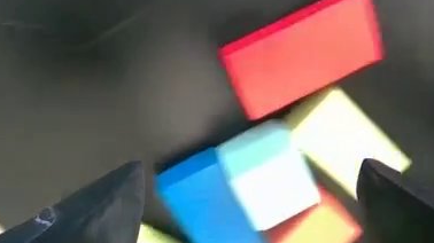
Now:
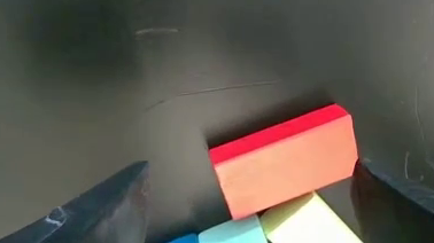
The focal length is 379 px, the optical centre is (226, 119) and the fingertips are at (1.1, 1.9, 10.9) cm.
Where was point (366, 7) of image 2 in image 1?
out of view
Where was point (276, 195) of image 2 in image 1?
[295, 90]
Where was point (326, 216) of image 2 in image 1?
[351, 110]
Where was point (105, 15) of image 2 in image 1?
out of view
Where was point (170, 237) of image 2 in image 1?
[186, 155]
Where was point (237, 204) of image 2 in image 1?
[254, 103]
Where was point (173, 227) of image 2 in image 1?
[189, 145]
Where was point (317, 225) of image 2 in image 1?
[342, 121]
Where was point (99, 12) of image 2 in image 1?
out of view
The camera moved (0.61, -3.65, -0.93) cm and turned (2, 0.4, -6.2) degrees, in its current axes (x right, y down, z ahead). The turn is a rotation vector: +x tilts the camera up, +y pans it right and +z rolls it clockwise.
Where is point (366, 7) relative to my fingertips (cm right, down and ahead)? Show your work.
Match in image 1: out of view, so can't triangulate
Depth ≈ 15.4 cm
Right of the camera = (x - centre x) * depth / focal length = (366 - 226) * 15.4 / 379 = 5.7 cm
Down from the camera = (y - centre y) * depth / focal length = (7 - 119) * 15.4 / 379 = -4.6 cm
From the fingertips = (right, down, depth) - fingertips = (5.7, -4.6, 15.4) - (1.1, 1.9, 10.9) = (4.6, -6.5, 4.5) cm
Between the fingers? no
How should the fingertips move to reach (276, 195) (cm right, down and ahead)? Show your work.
Match in image 1: (295, 90)
Lens distortion: small
Without the rotation = (295, 90) rotated by (-2, -0.4, 6.2) degrees = (294, 111)
Disparity in y = 111 - 195 = -84 px
Pixels from centre = 111 - 119 = -8 px
Depth = (focal length * move down - pixels from centre * move ahead) / disparity = (379 * (-3.65) - (-8) * (-0.93)) / (-84) = (-1383.35 - 7.44) / (-84) = -1390.79 / (-84) = 16.6 cm
Right of the camera = (x - centre x) * depth / focal length = (276 - 226) * 16.6 / 379 = 2.2 cm
Down from the camera = (y - centre y) * depth / focal length = (195 - 119) * 16.6 / 379 = 3.3 cm
From the fingertips = (right, down, depth) - fingertips = (2.2, 3.3, 16.6) - (1.1, 1.9, 10.9) = (1.1, 1.4, 5.7) cm
Between the fingers? no
